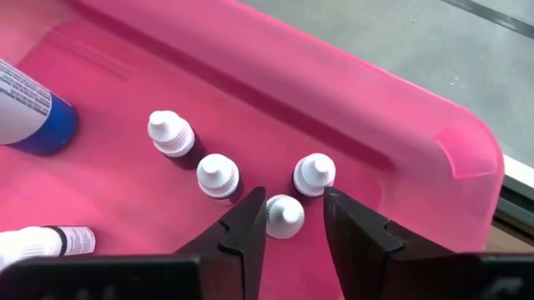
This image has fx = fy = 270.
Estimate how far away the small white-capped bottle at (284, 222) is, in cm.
11.3
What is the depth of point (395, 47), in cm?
116.9
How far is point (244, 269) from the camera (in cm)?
6.2
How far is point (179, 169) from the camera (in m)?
0.149
